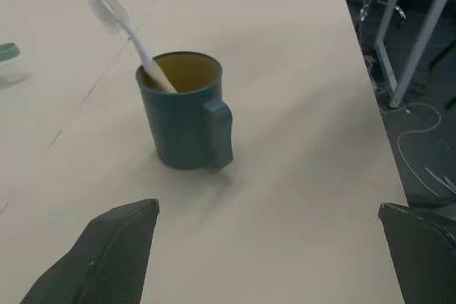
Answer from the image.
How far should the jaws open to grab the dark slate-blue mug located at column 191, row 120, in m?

0.072 m

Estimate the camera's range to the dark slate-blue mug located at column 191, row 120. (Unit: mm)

289 mm

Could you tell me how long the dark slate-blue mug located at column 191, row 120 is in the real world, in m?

0.110 m

